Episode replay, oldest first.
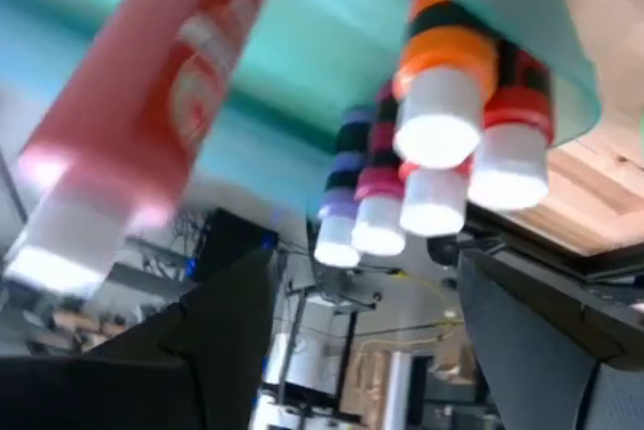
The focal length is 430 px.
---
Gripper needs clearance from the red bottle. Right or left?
right

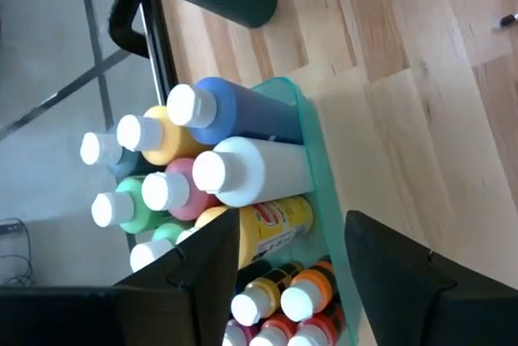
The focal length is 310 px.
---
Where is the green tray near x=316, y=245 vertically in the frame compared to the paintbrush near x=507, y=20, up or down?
down

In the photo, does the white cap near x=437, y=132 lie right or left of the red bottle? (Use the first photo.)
right

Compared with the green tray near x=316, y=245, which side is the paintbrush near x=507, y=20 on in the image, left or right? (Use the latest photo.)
right

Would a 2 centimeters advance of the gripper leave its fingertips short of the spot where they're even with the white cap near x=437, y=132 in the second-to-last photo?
yep

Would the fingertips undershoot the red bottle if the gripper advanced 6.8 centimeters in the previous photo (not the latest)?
nope

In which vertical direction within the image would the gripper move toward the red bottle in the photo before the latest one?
up

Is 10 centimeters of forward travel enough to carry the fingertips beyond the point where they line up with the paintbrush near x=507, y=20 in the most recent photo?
nope

